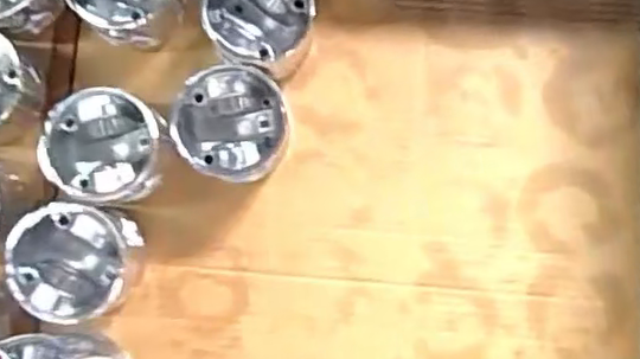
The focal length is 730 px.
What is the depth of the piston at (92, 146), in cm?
62.9
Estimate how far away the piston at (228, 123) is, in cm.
63.6
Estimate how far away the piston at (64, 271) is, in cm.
61.2
